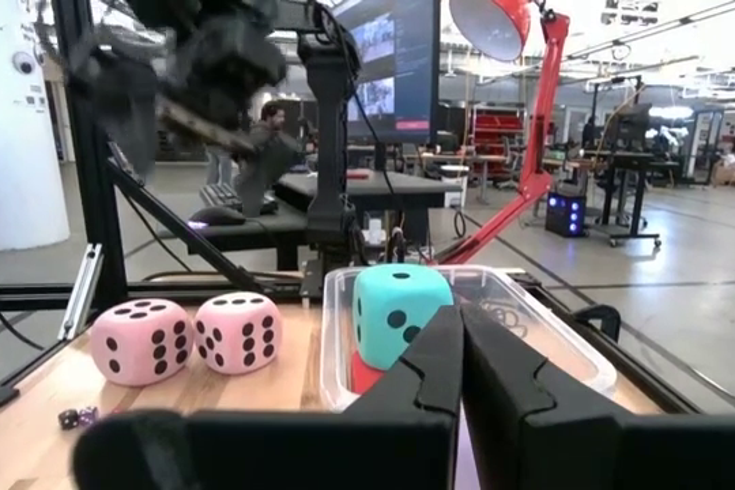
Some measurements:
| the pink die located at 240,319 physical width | 10 cm. |
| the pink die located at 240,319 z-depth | 52 cm. |
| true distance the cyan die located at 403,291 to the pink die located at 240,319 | 24 cm. |
